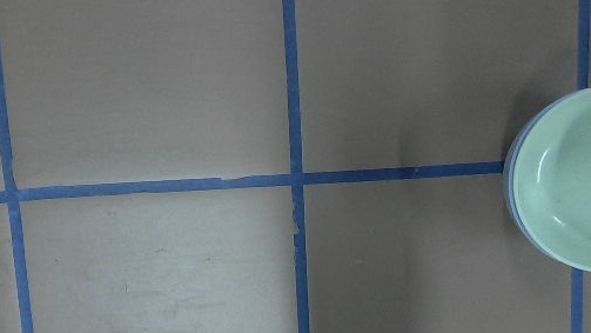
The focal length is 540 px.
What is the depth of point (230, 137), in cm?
45.7
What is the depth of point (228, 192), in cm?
46.3
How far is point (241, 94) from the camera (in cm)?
45.2
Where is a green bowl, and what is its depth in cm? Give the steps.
Pixel: (579, 175)
Edges: (580, 91), (580, 267)
Size in the image = 267 - 91 = 176 px
True size: about 13.3 cm
Depth = focal length * true size / size in the image = 540 * 13.3 / 176 = 40.8 cm
